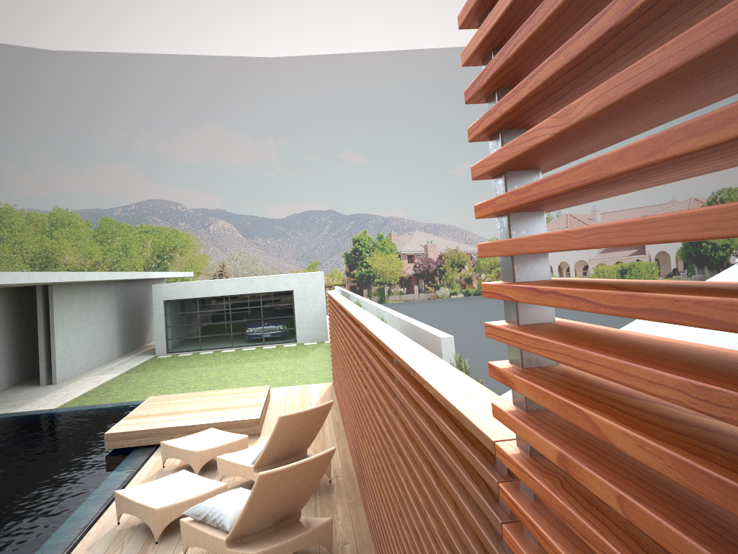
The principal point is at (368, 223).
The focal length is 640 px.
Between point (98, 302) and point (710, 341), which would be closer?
point (710, 341)

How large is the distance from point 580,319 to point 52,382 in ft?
75.8

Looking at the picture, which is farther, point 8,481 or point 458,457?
point 8,481

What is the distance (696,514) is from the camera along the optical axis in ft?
2.39

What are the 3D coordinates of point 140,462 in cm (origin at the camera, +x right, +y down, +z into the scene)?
(-276, 289, 770)

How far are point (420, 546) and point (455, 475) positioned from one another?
895 mm

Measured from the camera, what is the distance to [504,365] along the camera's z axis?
52.0 inches

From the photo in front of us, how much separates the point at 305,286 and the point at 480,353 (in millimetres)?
7616

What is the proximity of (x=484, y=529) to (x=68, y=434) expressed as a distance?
9.56 m

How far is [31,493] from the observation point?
22.4ft

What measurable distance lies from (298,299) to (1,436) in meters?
16.2

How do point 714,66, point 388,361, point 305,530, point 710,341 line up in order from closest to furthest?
1. point 714,66
2. point 388,361
3. point 305,530
4. point 710,341

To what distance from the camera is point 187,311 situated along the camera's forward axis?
25.4 meters

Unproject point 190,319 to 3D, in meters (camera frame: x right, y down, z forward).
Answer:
(-7.12, 3.84, 25.42)

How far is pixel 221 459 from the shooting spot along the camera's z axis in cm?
656

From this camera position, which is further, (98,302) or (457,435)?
(98,302)

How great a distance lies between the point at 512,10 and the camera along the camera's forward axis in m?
1.12

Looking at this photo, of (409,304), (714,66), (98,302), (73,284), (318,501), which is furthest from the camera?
(409,304)

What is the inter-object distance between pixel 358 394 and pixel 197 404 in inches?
203

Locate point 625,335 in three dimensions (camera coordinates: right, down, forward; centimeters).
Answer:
(41, 18, 101)

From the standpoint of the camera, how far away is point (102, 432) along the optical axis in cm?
945

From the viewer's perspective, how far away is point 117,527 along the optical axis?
5663mm

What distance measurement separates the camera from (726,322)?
23.0 inches
